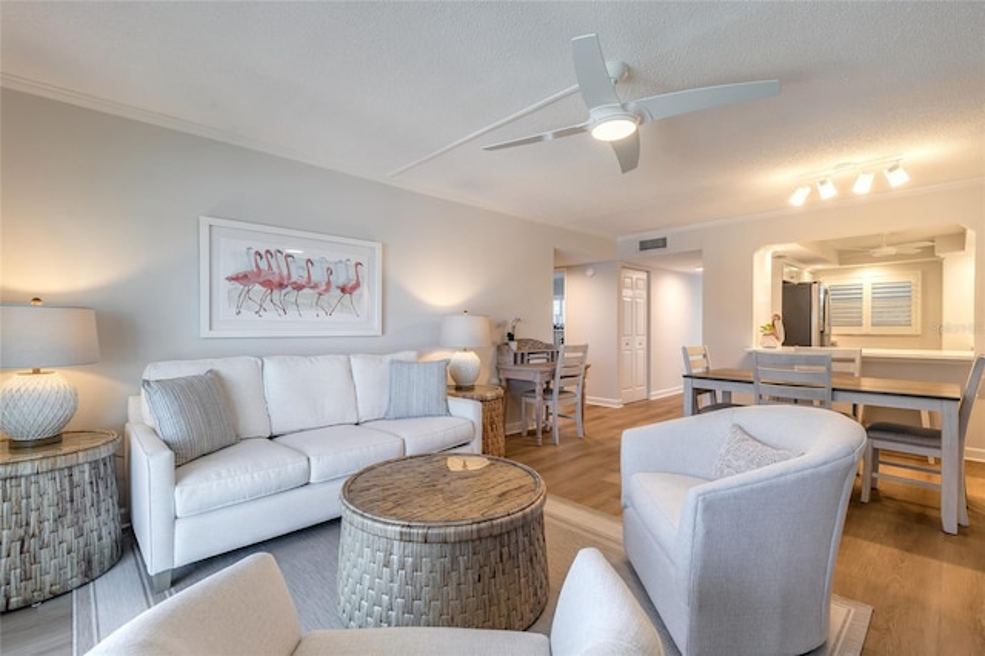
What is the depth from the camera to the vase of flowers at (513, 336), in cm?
469.3
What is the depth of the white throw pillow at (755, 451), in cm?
186.4
